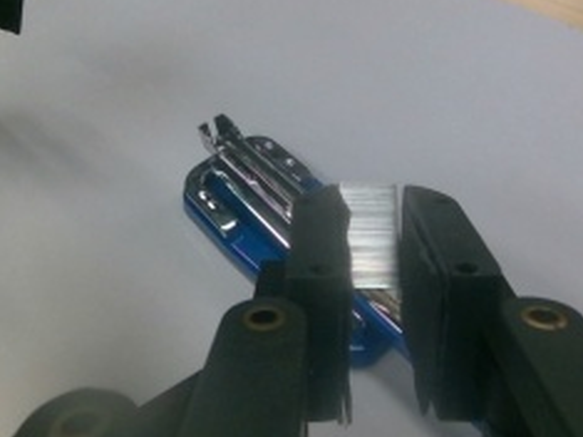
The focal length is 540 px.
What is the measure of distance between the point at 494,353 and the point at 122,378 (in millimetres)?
190

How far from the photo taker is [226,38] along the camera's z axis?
14.98 inches

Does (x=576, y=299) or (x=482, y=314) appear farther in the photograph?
(x=576, y=299)

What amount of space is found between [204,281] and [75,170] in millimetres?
119

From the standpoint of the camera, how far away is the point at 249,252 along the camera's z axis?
0.244 meters

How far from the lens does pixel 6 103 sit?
1.214ft

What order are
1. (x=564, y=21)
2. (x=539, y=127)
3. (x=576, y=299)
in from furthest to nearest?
(x=564, y=21), (x=539, y=127), (x=576, y=299)

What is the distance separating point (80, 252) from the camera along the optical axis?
27.5cm

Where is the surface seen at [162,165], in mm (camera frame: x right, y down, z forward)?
(-72, -30, 306)

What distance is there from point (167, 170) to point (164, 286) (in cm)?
7.7

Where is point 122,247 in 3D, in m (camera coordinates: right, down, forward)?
(-0.083, 0.014, 0.272)

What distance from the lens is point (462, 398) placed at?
0.251 ft

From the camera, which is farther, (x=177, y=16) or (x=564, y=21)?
(x=177, y=16)

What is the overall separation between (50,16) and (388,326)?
392 mm

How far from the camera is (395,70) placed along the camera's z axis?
32.8cm

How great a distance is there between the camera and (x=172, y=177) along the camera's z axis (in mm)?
298

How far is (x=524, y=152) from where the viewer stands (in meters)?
0.269

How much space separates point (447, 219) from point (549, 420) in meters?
0.039

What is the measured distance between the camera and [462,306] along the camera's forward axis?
0.073 meters

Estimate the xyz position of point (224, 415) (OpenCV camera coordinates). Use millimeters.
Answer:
(-7, 20, 55)

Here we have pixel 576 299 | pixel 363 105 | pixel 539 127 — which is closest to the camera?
pixel 576 299

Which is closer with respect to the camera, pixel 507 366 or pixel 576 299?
pixel 507 366

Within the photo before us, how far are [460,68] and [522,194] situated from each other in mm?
105
